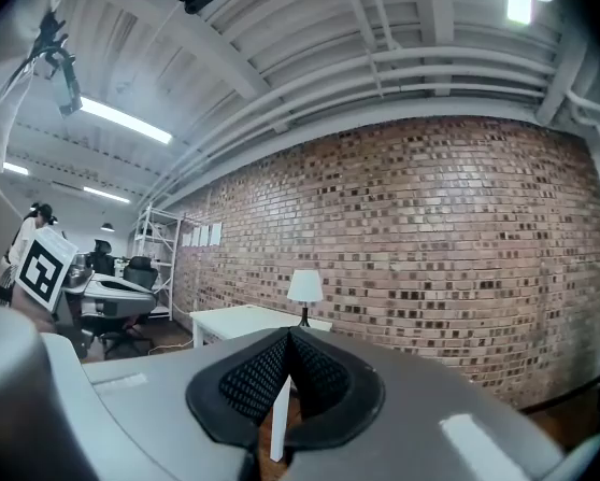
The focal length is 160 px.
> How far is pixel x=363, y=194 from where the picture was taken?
~1.16 meters.
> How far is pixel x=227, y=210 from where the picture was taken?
~1.89 meters.
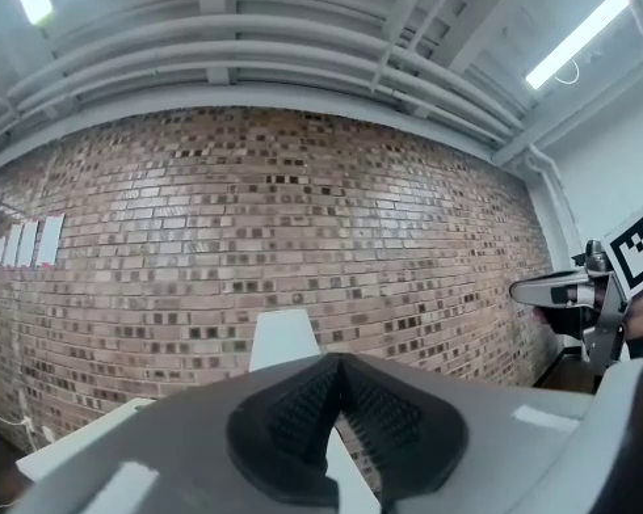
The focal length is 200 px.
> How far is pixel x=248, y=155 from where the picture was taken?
~0.99 meters.
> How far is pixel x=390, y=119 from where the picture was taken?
~1.36 meters.
